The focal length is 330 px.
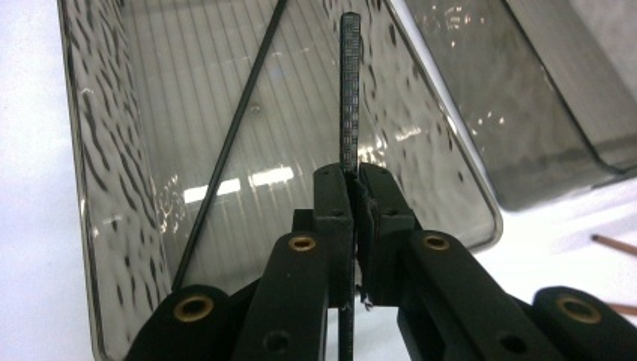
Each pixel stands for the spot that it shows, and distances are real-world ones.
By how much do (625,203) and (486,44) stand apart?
153 mm

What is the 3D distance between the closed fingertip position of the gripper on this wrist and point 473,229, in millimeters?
68

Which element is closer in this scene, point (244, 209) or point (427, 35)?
point (244, 209)

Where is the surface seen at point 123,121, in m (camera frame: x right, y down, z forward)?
(-0.110, -0.034, 0.184)

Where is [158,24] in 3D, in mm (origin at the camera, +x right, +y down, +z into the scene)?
(-119, -117, 241)

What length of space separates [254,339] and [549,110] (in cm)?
17.7

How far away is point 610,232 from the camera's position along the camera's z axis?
0.710 feet

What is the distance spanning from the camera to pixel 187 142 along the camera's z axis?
0.212 metres

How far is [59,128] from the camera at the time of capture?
0.689ft

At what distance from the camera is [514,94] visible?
180 mm

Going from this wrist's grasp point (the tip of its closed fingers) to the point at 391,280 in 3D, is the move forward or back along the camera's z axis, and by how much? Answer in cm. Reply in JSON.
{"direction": "back", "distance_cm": 3.3}

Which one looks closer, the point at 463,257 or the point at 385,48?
the point at 463,257

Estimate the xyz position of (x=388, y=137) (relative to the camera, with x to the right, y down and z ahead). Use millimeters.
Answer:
(44, -28, 207)

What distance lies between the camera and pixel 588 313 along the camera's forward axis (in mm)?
56

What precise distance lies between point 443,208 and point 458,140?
0.132ft

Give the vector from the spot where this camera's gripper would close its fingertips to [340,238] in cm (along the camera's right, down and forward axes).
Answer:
(-0.4, 0.6, -3.5)

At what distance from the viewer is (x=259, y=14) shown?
252mm

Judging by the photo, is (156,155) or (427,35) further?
(427,35)

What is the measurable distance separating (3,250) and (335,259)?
8.30 inches

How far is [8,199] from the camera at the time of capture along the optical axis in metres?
0.193

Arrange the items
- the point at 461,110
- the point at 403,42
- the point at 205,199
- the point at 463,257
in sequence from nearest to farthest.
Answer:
1. the point at 463,257
2. the point at 403,42
3. the point at 205,199
4. the point at 461,110

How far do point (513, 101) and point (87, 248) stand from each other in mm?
214

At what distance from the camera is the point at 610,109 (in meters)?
0.250

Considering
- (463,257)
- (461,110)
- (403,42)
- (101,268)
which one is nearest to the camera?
(463,257)

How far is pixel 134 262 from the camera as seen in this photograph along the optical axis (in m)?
0.145

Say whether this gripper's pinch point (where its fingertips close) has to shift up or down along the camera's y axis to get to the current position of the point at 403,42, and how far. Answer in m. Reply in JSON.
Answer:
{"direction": "up", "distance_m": 0.077}

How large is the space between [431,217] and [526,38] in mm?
104
